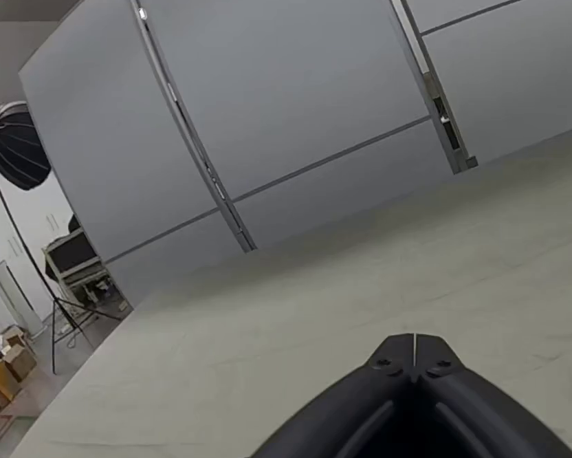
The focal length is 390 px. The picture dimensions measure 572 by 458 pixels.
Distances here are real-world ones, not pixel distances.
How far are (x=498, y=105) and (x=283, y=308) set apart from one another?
1.086 meters

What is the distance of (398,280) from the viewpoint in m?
0.707

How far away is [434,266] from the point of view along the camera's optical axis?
0.681 meters

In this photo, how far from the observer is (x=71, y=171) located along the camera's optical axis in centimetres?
201.7

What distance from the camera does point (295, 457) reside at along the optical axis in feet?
0.231

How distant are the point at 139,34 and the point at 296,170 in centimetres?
95.7

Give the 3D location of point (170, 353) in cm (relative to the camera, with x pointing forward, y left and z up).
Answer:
(93.5, 29.7, -30.1)

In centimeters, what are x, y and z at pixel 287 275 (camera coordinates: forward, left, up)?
(100.8, -0.2, -11.8)

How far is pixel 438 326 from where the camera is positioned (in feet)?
1.756

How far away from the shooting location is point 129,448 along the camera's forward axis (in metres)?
0.651

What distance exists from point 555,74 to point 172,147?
164.7 centimetres

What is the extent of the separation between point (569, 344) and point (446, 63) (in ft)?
3.924

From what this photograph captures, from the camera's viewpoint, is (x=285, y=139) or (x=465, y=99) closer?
(x=465, y=99)

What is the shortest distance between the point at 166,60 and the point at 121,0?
15.71 inches

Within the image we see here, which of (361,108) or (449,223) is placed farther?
(361,108)

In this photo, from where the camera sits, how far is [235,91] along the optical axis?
1.560m

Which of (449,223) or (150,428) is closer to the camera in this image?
(150,428)

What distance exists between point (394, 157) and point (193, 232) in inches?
39.93

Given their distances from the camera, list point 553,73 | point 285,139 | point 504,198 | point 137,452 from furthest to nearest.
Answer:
point 285,139 → point 553,73 → point 504,198 → point 137,452

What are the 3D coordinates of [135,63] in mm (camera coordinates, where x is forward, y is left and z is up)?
(1648, 734, 707)

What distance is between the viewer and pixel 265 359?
707mm

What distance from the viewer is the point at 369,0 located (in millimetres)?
1256

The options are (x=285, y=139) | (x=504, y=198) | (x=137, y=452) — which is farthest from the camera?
(x=285, y=139)
